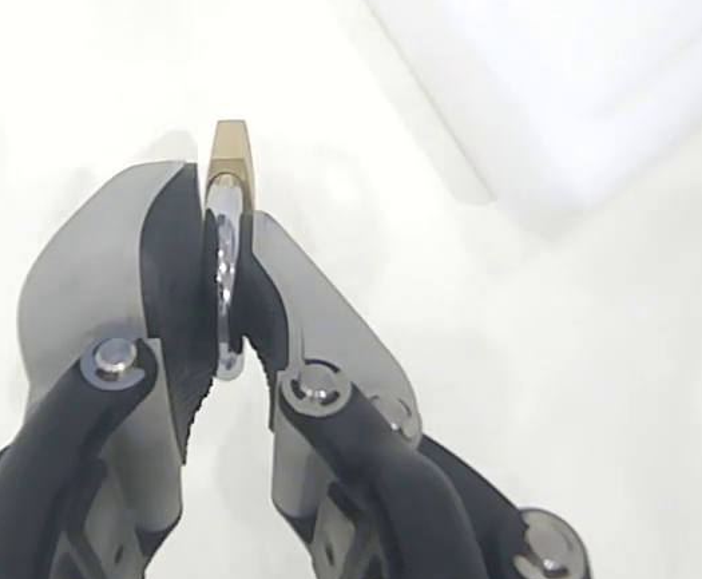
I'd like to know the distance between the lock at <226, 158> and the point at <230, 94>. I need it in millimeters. Roughly 74 mm in a straight line.
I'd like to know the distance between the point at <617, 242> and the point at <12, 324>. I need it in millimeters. Roughly 211 mm in a straight line.
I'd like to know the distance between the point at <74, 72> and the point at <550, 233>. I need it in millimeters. Roughly 170 mm in a straight line.
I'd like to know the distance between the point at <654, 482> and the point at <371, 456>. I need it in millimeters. Roughly 230 mm in a straight line.
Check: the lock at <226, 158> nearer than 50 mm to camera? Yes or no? no
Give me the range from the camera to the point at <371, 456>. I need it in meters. Its depth is about 0.083 m.
